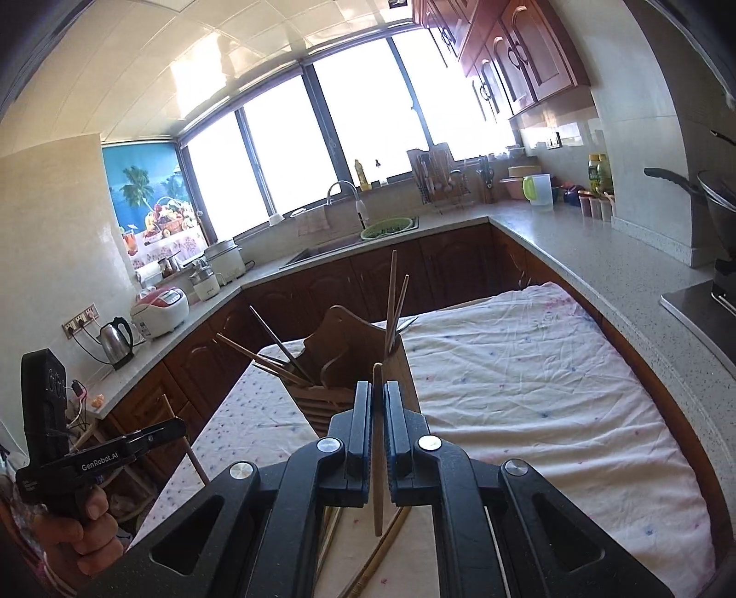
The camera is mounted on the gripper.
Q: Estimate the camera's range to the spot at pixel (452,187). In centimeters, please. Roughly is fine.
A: approximately 147 centimeters
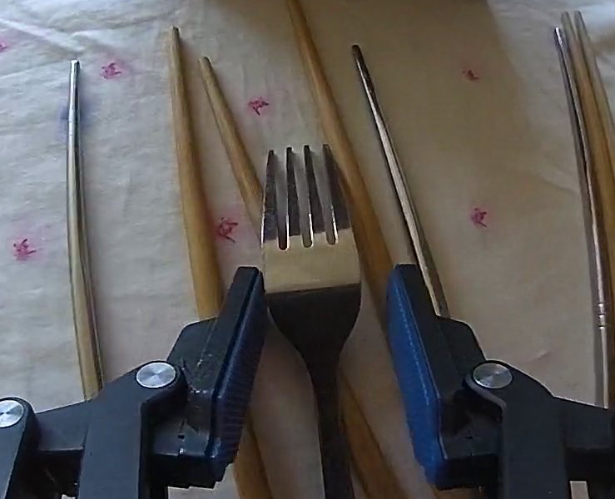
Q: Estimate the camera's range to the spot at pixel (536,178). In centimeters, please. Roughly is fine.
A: approximately 16 centimeters
